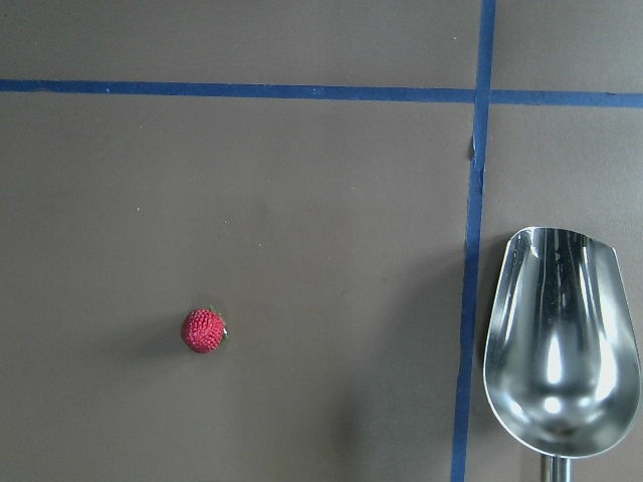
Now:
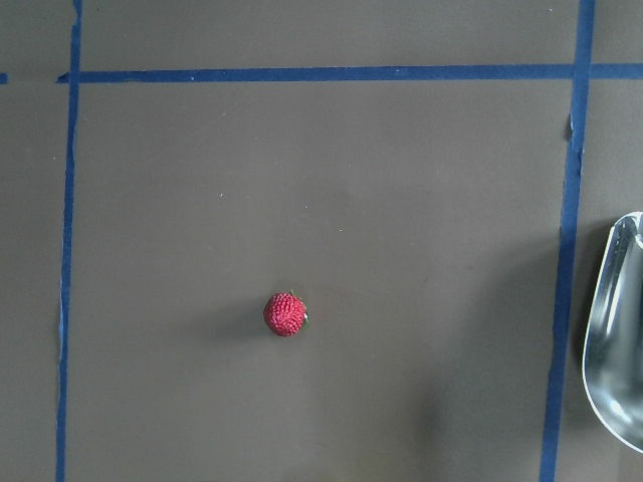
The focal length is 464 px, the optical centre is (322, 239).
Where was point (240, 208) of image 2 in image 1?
[158, 222]
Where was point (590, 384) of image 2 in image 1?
[492, 387]
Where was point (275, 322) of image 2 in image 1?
[192, 339]
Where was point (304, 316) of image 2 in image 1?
[224, 332]
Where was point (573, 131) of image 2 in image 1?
[475, 151]
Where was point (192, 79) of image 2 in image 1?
[107, 91]
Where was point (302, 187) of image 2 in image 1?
[222, 201]
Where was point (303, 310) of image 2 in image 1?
[222, 326]
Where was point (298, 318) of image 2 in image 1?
[217, 334]
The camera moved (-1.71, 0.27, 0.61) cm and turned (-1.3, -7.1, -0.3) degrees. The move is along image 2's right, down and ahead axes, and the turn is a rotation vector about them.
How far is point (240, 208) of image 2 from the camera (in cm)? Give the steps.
Same point in image 1: (158, 222)
Lens distortion: small
Corrected for the turn = (158, 222) rotated by (1.3, 7.1, 0.3) degrees = (220, 212)
Disparity in x = 220 - 240 = -20 px
Pixels from centre = 220 - 322 = -102 px
Depth = (focal length * move right - pixels from centre * move ahead) / disparity = (464 * (-1.71) - (-102) * 0.61) / (-20) = (-793.44 - (-62.22)) / (-20) = -731.22 / (-20) = 36.6 cm
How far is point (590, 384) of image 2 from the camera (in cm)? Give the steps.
Same point in image 1: (492, 387)
Lens distortion: small
Corrected for the turn = (492, 387) rotated by (1.3, 7.1, 0.3) degrees = (558, 384)
Disparity in x = 558 - 590 = -32 px
Pixels from centre = 558 - 322 = 236 px
Depth = (focal length * move right - pixels from centre * move ahead) / disparity = (464 * (-1.71) - 236 * 0.61) / (-32) = (-793.44 - 143.96) / (-32) = -937.4 / (-32) = 29.3 cm
